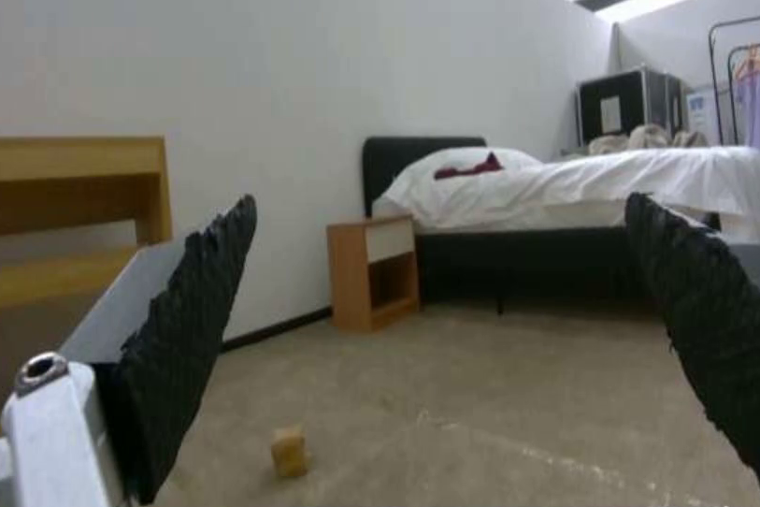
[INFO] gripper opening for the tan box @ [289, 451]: 0.3 ft
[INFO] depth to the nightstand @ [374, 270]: 8.2 ft
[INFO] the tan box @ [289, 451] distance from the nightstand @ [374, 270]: 4.4 ft
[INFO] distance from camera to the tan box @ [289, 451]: 3.8 ft
